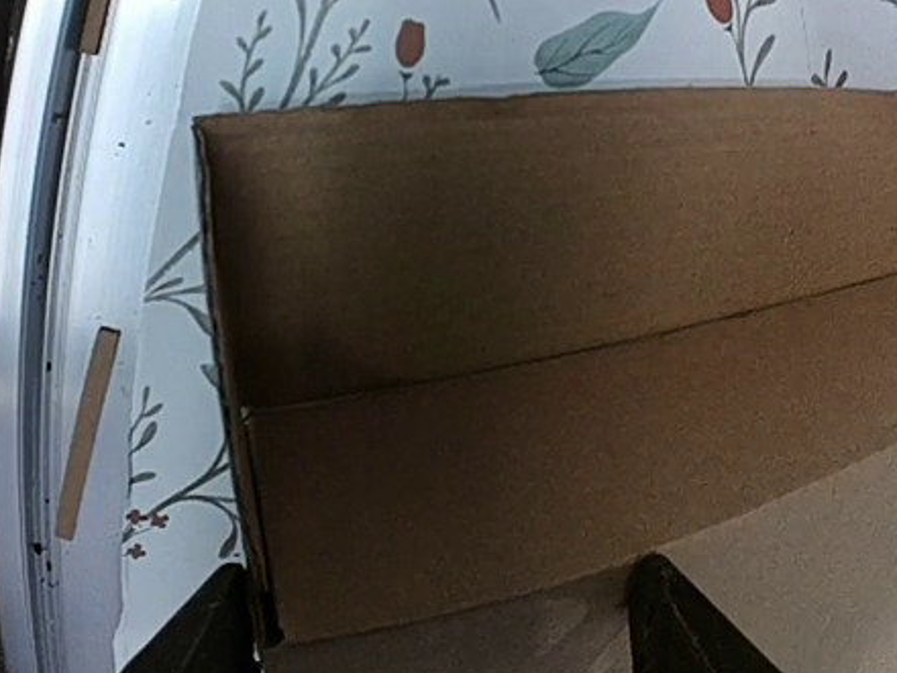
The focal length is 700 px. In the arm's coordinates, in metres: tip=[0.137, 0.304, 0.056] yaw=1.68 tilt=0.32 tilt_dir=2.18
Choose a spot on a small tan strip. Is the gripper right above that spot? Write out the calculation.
Small tan strip: pixel (107, 343)
Spot straight below the gripper: (441, 598)
Gap right in the picture ≈ -0.053 m
Gap up in the picture ≈ 0.019 m
Picture right, in the arm's axes = (cos(yaw), sin(yaw)) = (cos(1.68), sin(1.68)) = (-0.109, 0.994)
Picture up, in the arm's axes = (-sin(yaw), cos(yaw)) = (-0.994, -0.109)
Move = gap right * picture right + gap up * picture up = -0.053 * (-0.109, 0.994) + 0.019 * (-0.994, -0.109) = (-0.013, -0.055) m
Goal = tip + move = (0.137, 0.304) + (-0.013, -0.055) = (0.124, 0.249) m
Length of the move = sqrt((-0.013)^2 + (-0.055)^2) = 0.057 m
Lined up (within 0.02 m)? 0.057 >= 0.02, so no
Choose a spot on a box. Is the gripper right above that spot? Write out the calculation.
Box: pixel (749, 335)
Spot straight below the gripper: (441, 598)
Gap right in the picture ≈ 0.087 m
Gap up in the picture ≈ 0.013 m
Picture right, in the arm's axes = (cos(yaw), sin(yaw)) = (cos(1.68), sin(1.68)) = (-0.109, 0.994)
Picture up, in the arm's axes = (-sin(yaw), cos(yaw)) = (-0.994, -0.109)
Move = gap right * picture right + gap up * picture up = 0.087 * (-0.109, 0.994) + 0.013 * (-0.994, -0.109) = (-0.022, 0.085) m
Goal = tip + move = (0.137, 0.304) + (-0.022, 0.085) = (0.115, 0.389) m
Length of the move = sqrt((-0.022)^2 + 0.085^2) = 0.088 m
Lined up (within 0.02 m)? 0.088 >= 0.02, so no
